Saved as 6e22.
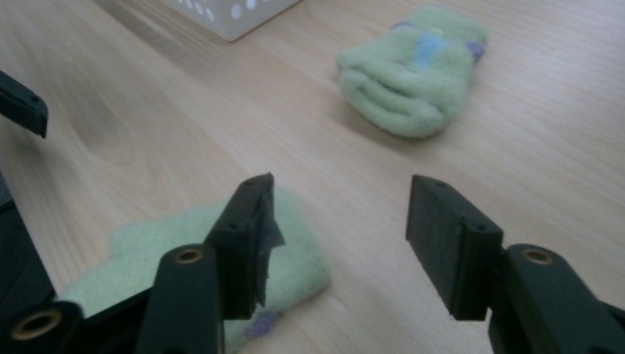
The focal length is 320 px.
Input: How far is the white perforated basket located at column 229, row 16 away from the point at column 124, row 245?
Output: The distance is about 17.8 centimeters.
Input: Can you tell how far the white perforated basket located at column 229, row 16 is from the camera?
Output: 23.8 centimeters or so.
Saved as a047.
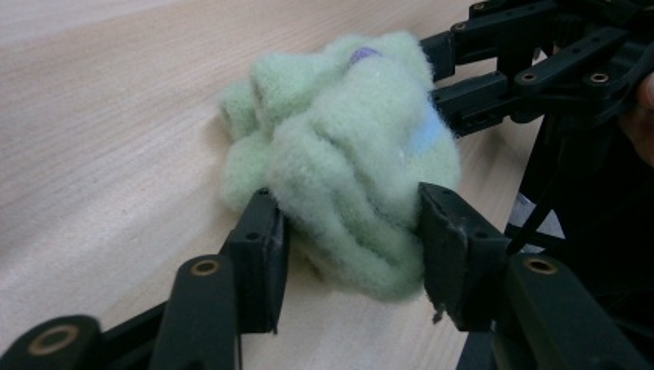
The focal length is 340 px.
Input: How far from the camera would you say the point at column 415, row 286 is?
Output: The depth is 9.1 centimeters.
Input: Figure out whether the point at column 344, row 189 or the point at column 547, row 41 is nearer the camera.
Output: The point at column 344, row 189 sits closer.
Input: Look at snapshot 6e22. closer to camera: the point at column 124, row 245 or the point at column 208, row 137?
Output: The point at column 124, row 245 sits closer.
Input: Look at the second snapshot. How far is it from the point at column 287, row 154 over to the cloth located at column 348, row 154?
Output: Roughly 1.5 centimeters in a straight line.
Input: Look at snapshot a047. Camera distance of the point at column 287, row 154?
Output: The camera is 8.4 centimeters from the point at column 287, row 154.
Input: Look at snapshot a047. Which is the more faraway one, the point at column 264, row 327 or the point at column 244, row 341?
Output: The point at column 244, row 341.
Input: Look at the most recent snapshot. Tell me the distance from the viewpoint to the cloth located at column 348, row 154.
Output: 8.3 centimeters from the camera.
